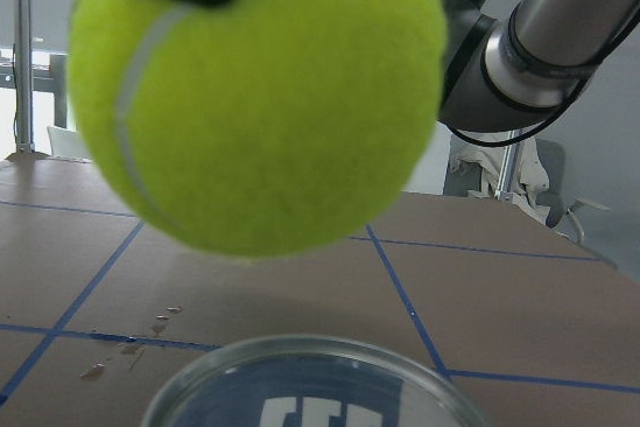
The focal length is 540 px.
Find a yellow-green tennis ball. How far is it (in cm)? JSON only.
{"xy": [254, 86], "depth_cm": 8.5}
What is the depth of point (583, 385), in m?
0.557
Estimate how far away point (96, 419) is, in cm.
43.4
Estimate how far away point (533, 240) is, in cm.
104.4
